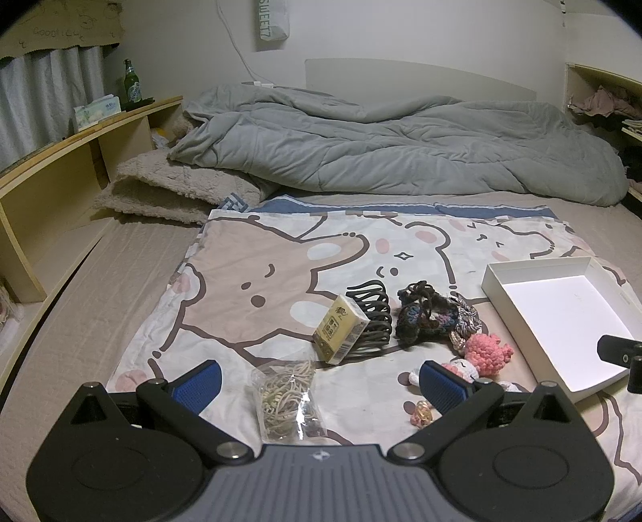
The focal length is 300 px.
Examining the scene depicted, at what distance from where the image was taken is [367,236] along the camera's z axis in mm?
604

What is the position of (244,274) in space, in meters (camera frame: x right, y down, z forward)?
(-0.139, -0.034, 0.538)

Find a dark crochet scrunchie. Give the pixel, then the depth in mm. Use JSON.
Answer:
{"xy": [423, 315], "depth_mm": 386}

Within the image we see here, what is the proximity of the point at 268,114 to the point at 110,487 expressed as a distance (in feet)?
3.337

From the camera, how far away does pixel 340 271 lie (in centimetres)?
53.5

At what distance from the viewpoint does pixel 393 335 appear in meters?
0.417

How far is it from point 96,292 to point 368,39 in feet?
4.402

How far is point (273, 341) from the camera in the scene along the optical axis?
419 mm

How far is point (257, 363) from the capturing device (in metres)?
0.392

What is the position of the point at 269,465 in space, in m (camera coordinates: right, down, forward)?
(-0.011, 0.037, 0.056)

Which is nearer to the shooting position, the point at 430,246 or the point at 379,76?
the point at 430,246

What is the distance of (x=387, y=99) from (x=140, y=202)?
1063 mm

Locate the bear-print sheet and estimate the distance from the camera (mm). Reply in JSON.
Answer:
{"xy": [280, 257], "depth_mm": 575}

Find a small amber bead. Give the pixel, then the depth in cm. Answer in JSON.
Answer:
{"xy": [421, 411], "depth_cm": 30.3}

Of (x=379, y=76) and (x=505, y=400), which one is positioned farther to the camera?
(x=379, y=76)

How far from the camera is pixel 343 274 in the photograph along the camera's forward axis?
1.727 feet

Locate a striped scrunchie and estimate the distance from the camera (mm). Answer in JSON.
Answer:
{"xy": [466, 317], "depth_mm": 384}

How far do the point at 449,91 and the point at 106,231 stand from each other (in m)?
1.442

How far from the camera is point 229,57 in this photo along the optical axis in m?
0.954

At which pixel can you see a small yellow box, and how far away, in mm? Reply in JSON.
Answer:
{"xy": [341, 329], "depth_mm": 365}

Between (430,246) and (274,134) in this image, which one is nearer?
(430,246)

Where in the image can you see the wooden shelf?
[47,192]

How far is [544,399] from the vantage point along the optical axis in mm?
72
